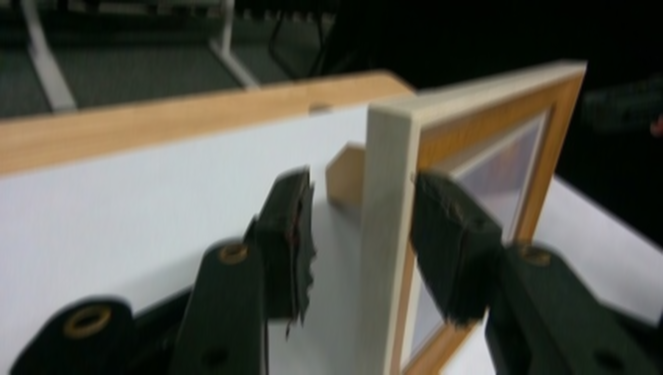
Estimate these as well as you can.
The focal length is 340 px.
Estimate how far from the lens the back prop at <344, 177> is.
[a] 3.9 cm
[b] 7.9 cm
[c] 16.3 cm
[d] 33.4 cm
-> d
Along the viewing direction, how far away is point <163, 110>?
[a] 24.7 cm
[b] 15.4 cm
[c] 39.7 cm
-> c
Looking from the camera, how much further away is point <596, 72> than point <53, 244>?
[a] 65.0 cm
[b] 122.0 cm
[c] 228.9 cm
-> a
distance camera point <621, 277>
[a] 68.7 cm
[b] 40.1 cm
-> b
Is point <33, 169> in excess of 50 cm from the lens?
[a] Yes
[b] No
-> b
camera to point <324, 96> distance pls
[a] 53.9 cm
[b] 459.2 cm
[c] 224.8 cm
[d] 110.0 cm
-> a
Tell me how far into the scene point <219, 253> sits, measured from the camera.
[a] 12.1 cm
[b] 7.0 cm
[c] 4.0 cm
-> b
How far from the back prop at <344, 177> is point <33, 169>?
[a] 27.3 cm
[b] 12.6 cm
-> a
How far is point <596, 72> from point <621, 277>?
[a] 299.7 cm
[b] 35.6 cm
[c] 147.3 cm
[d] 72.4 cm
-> d
